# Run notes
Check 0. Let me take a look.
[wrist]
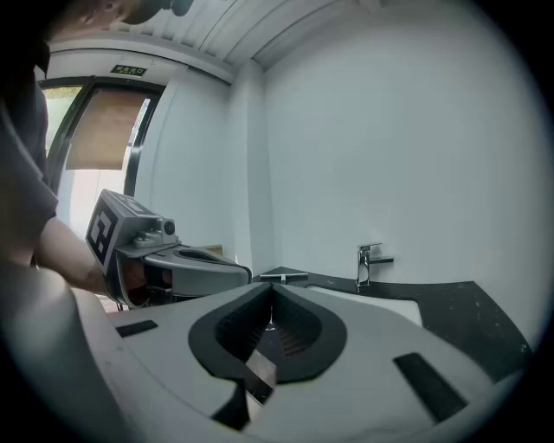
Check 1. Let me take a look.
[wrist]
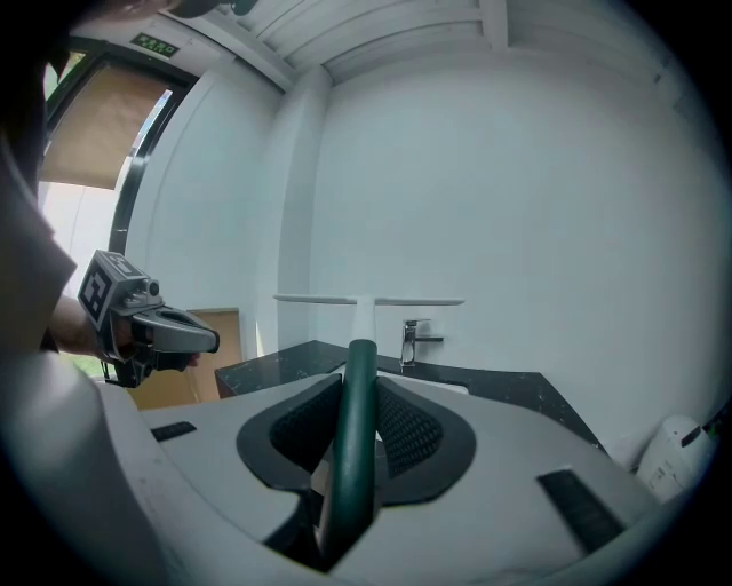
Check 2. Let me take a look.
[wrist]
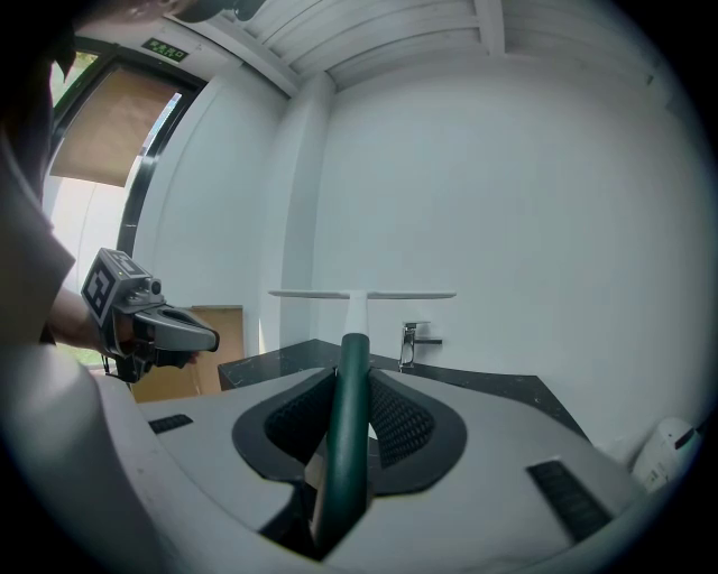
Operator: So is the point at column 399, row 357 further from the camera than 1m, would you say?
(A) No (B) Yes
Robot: A
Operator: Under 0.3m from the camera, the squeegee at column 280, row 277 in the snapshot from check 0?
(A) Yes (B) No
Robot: B
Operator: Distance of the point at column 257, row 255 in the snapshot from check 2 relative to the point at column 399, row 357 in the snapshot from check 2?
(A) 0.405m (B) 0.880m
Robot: B
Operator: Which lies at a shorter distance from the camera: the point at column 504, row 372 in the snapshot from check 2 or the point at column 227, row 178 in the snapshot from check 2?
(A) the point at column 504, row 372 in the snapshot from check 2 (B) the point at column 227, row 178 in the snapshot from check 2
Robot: A
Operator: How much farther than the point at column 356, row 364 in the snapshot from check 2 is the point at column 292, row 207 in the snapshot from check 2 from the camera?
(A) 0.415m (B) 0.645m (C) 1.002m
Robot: B
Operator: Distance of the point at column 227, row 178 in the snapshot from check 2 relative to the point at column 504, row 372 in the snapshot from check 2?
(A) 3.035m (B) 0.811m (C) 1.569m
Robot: C
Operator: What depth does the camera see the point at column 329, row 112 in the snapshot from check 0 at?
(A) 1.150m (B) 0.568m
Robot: B
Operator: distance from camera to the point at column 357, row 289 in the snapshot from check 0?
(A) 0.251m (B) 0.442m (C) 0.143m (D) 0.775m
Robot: B
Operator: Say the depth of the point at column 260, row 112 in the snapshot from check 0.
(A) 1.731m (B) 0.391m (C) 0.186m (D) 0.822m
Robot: D
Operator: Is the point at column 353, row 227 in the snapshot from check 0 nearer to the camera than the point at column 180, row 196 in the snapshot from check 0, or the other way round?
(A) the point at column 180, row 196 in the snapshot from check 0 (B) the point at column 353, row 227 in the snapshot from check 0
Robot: B
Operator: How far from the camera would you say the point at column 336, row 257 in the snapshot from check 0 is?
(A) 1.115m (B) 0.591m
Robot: B
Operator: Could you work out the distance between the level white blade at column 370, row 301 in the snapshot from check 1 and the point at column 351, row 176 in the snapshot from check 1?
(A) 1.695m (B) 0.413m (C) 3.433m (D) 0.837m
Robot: D
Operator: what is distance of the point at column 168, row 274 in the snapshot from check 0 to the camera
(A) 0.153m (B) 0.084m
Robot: B
